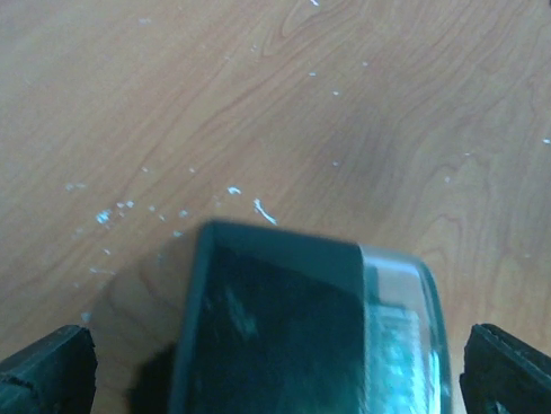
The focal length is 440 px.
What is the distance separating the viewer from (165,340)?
239mm

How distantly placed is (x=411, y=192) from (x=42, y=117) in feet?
0.81

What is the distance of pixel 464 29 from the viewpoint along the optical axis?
1.278ft

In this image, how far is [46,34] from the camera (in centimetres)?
29.0

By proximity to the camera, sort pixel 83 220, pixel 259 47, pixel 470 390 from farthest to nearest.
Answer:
pixel 259 47, pixel 83 220, pixel 470 390

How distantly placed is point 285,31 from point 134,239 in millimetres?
199

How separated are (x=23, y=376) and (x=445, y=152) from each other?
0.32m

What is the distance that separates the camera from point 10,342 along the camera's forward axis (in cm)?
22.2

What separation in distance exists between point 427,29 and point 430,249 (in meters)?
0.20

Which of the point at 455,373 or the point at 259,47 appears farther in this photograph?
the point at 259,47

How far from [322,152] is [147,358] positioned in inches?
6.72

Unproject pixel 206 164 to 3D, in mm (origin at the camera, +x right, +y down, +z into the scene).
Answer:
(-44, -28, 283)

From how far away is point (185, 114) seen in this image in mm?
292

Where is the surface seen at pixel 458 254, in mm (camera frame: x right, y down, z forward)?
(124, 32, 302)

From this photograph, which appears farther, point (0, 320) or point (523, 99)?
point (523, 99)

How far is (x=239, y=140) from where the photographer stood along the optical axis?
0.967 ft

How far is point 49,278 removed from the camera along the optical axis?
237 mm

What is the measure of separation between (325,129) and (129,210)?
145mm

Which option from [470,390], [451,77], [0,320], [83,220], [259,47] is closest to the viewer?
[470,390]

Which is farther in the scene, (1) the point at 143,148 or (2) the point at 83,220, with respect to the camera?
(1) the point at 143,148

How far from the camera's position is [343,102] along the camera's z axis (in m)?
0.33

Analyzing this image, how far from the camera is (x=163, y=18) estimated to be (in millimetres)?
317

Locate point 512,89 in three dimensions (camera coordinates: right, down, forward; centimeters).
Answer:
(20.4, -10.1, 37.4)
